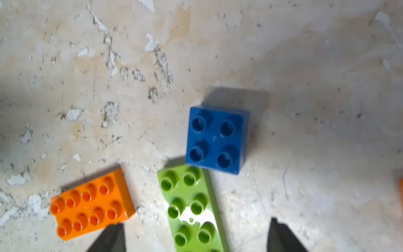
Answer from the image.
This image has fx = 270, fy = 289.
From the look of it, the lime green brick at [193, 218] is 17.4 cm from the camera.
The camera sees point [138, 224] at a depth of 20.0 cm.
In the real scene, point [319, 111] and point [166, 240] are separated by 12.8 cm, point to point.
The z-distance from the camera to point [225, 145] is 15.2 cm.
